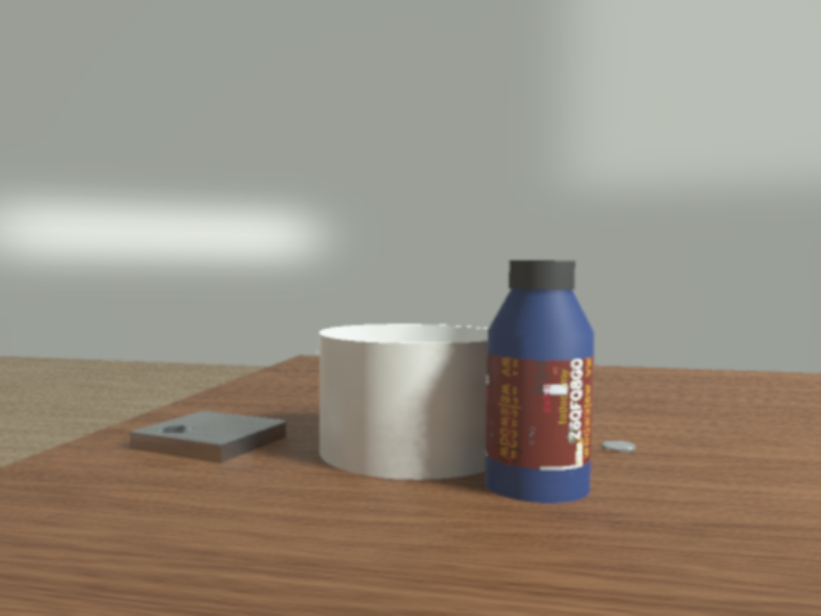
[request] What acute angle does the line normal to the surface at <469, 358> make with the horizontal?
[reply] ~0°.
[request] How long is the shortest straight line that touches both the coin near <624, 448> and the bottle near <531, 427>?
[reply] ~5.7 centimeters.
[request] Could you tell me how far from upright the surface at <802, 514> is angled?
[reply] ~90°.
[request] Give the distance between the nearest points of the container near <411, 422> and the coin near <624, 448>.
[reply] ~5.7 centimeters.
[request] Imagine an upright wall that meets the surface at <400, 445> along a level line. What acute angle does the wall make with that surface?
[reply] ~1°.
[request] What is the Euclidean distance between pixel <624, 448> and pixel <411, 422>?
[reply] ~13.3 centimeters.
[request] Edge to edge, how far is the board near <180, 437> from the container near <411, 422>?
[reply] ~2.8 centimeters.
